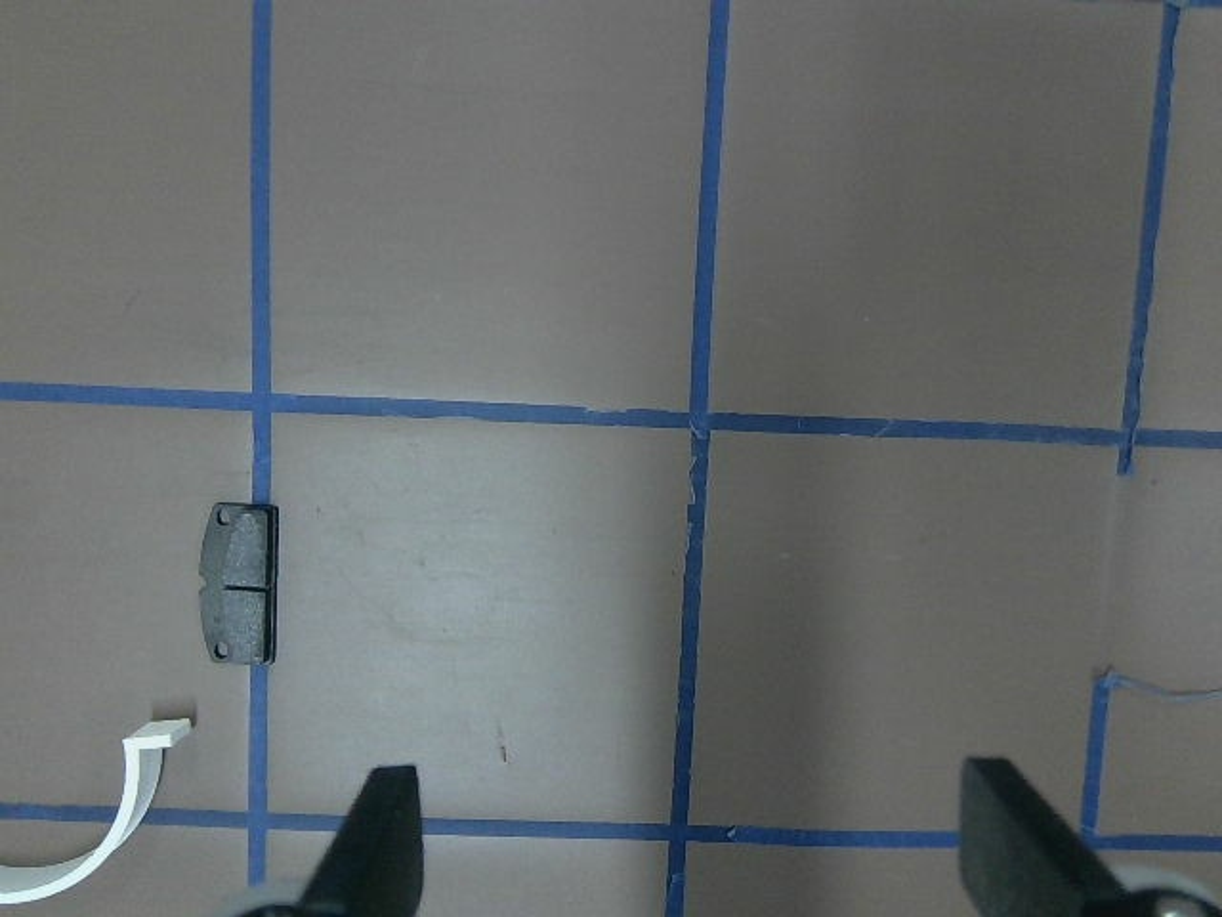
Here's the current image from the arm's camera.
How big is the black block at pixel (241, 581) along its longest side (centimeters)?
Around 9.0 centimeters

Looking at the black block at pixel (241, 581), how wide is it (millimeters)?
Around 41 millimeters

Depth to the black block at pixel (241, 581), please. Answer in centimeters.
Around 49.2 centimeters

